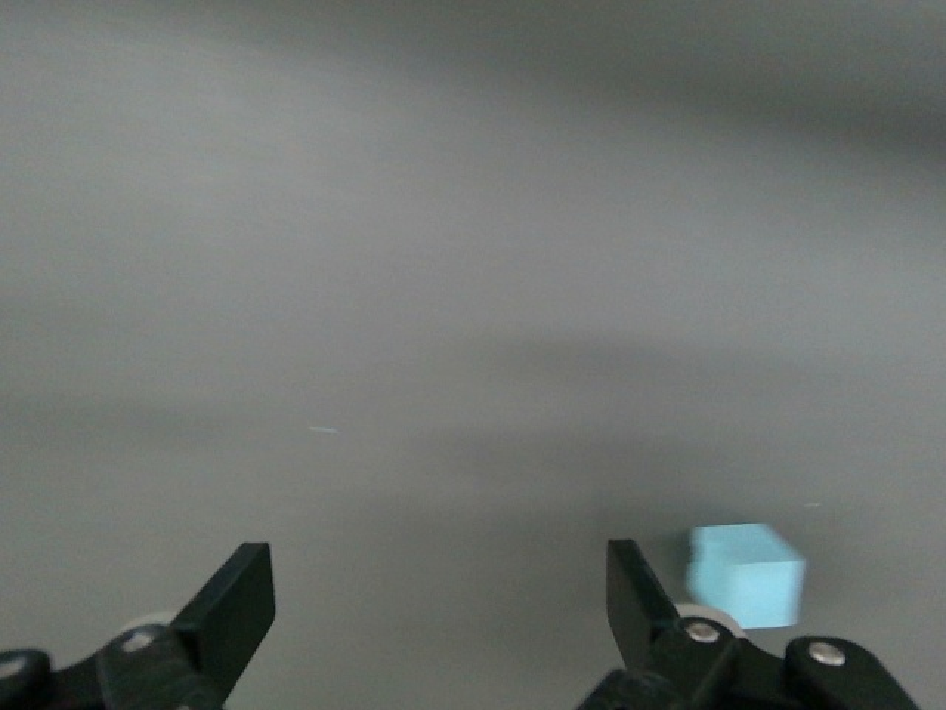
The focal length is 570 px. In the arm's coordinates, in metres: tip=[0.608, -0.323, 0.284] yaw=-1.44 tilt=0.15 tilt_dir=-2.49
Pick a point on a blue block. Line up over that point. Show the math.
Blue block: at (747, 573)
Where the gripper would land: (436, 362)
Error right in the image ≈ 0.236 m
Error up in the image ≈ -0.164 m
Image right, in the arm's axes = (cos(yaw), sin(yaw)) = (cos(-1.44), sin(-1.44)) = (0.130, -0.991)
Image up, in the arm's axes = (-sin(yaw), cos(yaw)) = (0.991, 0.130)
Move = error right · image right + error up · image up = 0.236 · (0.130, -0.991) + (-0.164) · (0.991, 0.130) = (-0.132, -0.255) m
New position = tip + move = (0.608, -0.323) + (-0.132, -0.255) = (0.476, -0.578) m
Distance to move = √((-0.132)² + (-0.255)²) = 0.287 m
Lined up already (within 0.02 m)? 0.287 ≥ 0.02, so no
